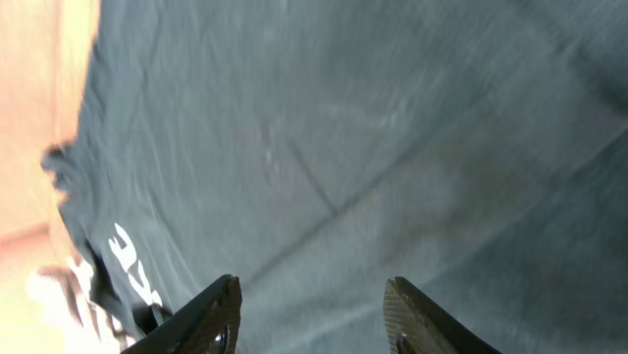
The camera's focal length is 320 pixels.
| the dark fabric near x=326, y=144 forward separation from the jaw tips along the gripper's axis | 9.6 centimeters |
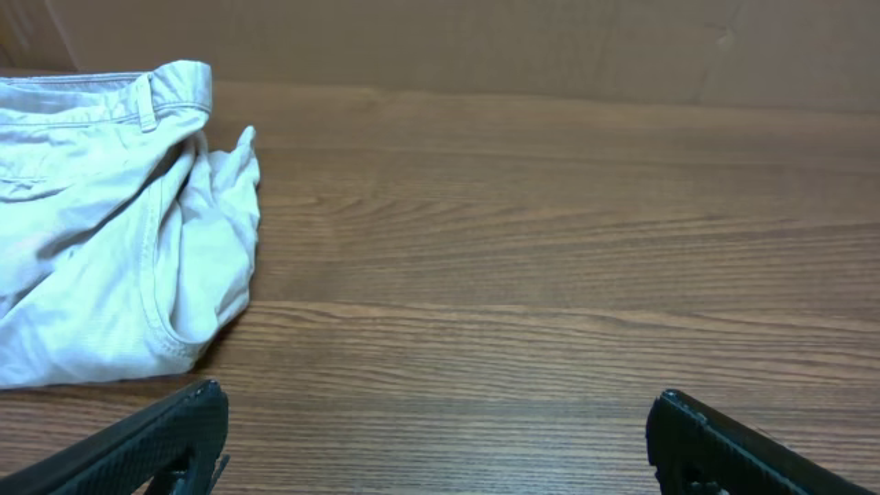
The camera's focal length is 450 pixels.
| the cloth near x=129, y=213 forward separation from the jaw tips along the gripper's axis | 19.4 centimeters |
